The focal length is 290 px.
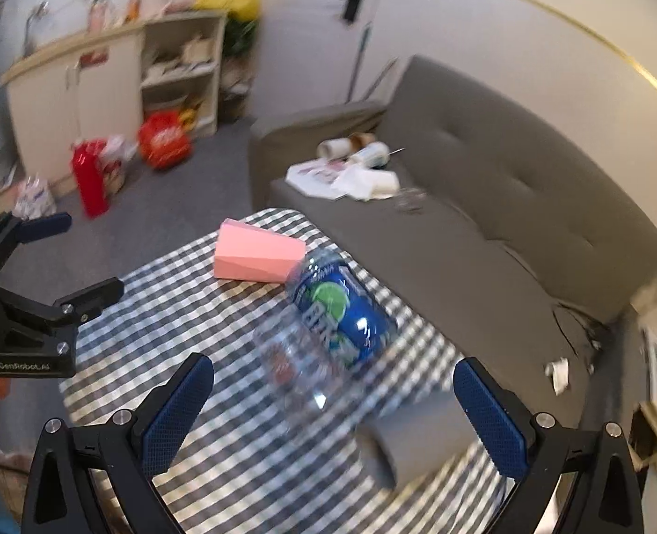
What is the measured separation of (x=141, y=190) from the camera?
1.146 meters

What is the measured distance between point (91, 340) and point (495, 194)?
1056 mm

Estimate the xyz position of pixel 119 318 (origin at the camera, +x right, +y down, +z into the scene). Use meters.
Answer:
(-0.234, 0.056, 0.256)

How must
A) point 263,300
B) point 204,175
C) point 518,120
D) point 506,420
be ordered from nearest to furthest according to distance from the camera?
point 506,420 < point 263,300 < point 518,120 < point 204,175

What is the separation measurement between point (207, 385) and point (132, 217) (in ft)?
4.137

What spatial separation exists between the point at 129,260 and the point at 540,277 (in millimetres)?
1465

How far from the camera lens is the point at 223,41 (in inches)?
48.94

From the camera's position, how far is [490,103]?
72.7 centimetres

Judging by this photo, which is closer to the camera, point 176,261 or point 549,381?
point 176,261

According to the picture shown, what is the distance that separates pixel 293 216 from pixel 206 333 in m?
0.217

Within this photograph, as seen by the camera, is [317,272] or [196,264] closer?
[317,272]

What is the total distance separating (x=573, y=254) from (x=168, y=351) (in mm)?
1052

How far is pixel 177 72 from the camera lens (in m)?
1.153

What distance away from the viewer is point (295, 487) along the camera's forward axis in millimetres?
196

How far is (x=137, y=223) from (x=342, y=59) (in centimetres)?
118.4

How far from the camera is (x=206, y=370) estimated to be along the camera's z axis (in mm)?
100

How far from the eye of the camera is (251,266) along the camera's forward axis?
298 millimetres

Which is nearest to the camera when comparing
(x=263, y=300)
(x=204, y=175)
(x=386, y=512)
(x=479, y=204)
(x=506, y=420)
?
(x=506, y=420)

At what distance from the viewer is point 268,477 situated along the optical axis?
0.649 ft

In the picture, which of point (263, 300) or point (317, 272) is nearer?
point (317, 272)

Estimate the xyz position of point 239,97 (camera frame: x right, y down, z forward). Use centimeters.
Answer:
(-61.4, -116.3, 166.4)

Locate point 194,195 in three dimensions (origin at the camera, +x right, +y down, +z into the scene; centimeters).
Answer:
(-61.3, -32.7, 119.2)

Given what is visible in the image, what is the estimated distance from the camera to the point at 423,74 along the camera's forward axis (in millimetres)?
840
